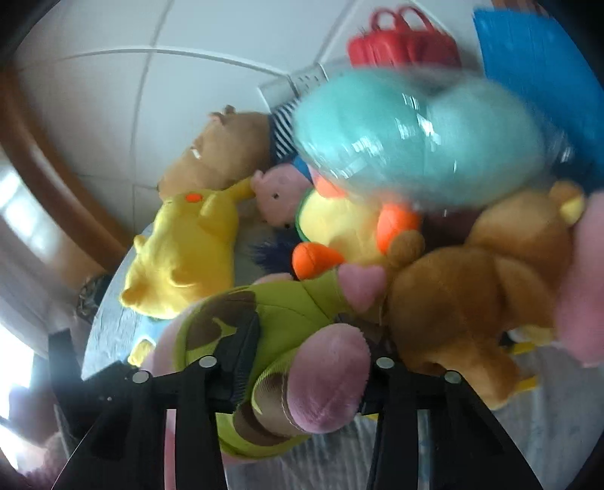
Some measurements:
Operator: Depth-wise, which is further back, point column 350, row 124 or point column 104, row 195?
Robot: point column 104, row 195
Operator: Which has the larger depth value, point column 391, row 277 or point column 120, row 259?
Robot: point column 120, row 259
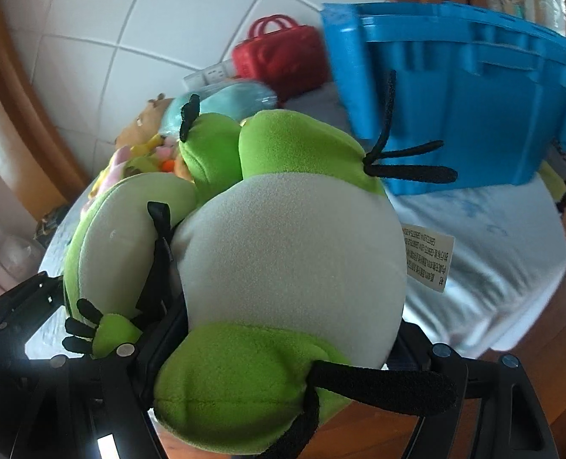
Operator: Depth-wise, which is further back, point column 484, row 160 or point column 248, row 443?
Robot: point column 484, row 160
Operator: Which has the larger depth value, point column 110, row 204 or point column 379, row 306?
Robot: point column 110, row 204
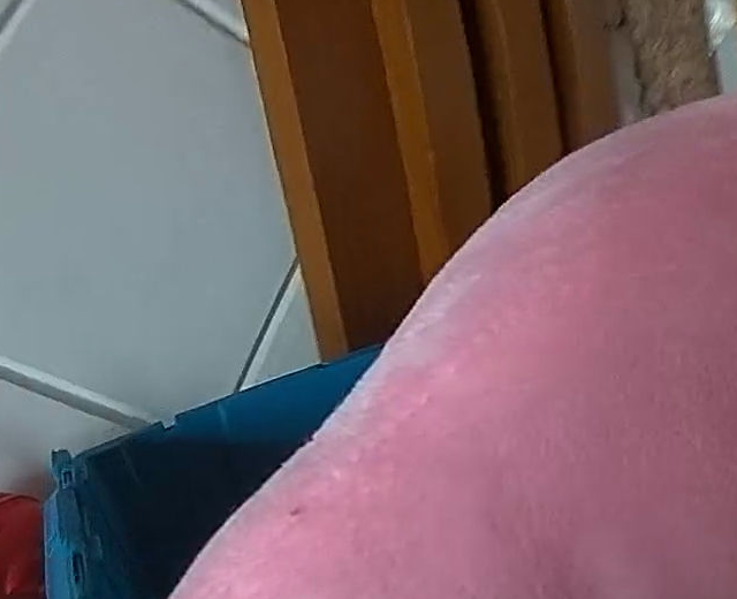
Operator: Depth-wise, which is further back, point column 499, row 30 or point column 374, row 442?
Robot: point column 499, row 30
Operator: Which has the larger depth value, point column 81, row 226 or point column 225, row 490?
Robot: point column 81, row 226
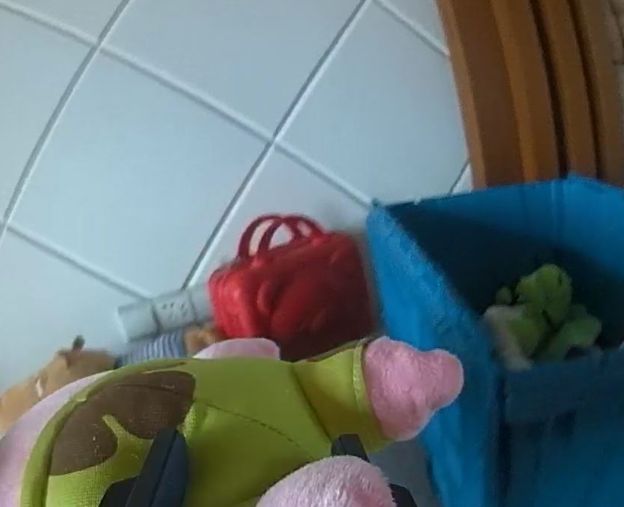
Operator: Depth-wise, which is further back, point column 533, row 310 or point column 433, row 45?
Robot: point column 433, row 45
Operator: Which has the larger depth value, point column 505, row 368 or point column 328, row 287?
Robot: point column 328, row 287
